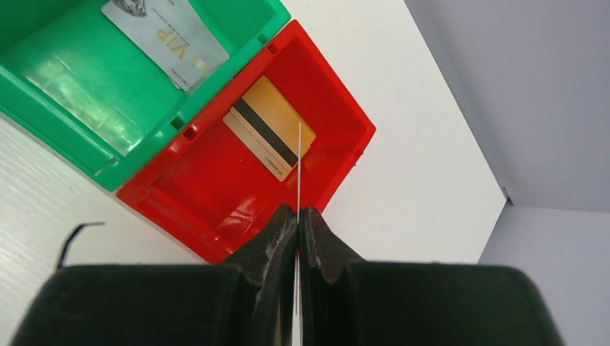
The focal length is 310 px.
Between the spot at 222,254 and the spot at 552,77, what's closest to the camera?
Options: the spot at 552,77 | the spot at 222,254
the spot at 222,254
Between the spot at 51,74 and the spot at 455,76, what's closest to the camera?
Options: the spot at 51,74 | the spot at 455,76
the spot at 51,74
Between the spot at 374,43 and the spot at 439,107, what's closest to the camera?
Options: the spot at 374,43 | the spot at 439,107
the spot at 374,43
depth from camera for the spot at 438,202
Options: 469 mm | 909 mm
469 mm
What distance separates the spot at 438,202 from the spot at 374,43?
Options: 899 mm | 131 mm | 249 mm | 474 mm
249 mm
